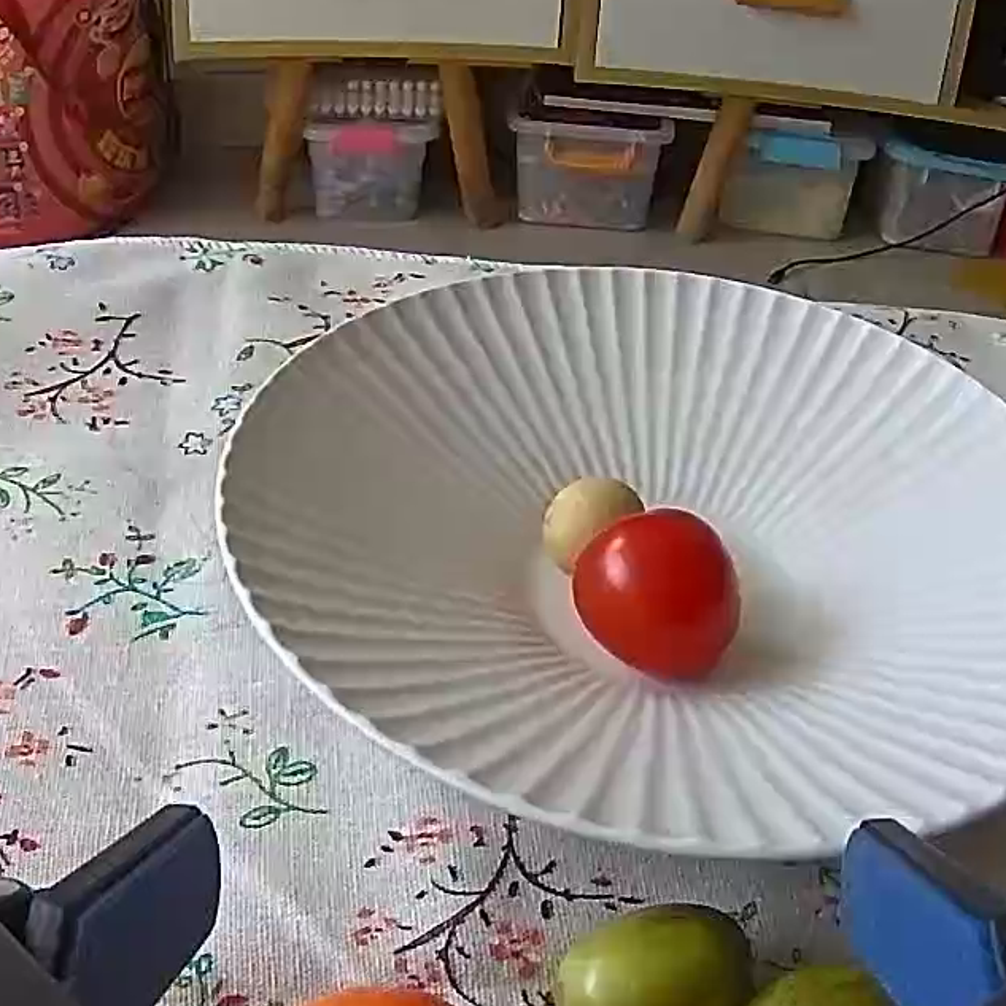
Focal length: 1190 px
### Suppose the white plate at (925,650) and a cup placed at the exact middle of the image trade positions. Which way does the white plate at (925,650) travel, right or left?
left

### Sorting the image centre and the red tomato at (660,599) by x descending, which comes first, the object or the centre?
the object

